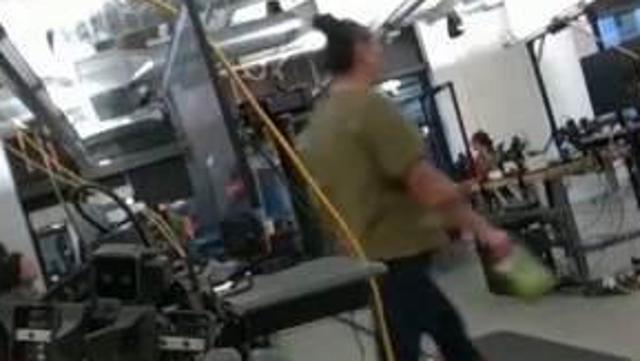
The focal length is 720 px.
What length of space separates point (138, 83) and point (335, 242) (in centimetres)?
393.5

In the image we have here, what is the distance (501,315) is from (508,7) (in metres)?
2.394

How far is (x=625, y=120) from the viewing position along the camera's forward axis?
4815 millimetres

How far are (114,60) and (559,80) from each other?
3247mm

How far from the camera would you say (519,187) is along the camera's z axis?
5.419 metres

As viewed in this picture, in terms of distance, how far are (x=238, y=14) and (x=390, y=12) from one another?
1179 millimetres

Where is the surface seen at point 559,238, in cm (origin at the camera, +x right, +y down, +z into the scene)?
(156.1, 40.2, 514.3)

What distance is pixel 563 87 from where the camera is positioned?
5.691 meters

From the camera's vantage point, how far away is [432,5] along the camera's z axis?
5.960 metres

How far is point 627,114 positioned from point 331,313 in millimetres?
4059

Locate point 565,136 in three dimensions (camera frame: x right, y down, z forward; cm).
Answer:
(159.6, -27.5, 520.8)

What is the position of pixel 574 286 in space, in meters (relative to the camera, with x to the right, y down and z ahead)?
(1.647, 0.719, 5.069)

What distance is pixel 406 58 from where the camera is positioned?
19.663 feet

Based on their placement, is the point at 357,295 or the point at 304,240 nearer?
the point at 357,295

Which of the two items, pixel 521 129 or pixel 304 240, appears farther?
pixel 521 129

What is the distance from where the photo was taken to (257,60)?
18.546 ft

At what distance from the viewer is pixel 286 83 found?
19.017 feet

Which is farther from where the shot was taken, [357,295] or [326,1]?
[326,1]

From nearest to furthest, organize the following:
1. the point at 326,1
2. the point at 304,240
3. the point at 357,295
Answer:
the point at 357,295 < the point at 304,240 < the point at 326,1

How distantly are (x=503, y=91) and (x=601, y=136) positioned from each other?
1.012 m

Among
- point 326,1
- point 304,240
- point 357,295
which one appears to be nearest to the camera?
point 357,295

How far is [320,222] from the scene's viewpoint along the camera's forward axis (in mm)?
1617

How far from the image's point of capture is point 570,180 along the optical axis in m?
5.312
